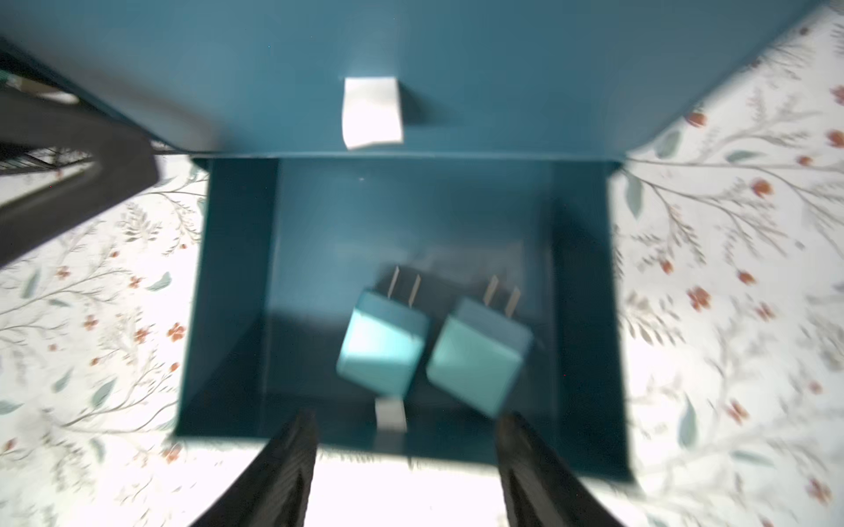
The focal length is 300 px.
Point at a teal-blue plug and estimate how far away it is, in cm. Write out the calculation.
Location: (382, 348)
Edges: (351, 316), (424, 344)
Size in pixels = √((424 - 351)² + (344 - 316)²) = 78 px
Physical size ≈ 4.1 cm
Distance = focal length × physical size / size in pixels = 300 × 4.1 / 78 = 15.8 cm
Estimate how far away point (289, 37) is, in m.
0.070
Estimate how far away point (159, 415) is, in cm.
26.6
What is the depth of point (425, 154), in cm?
11.5
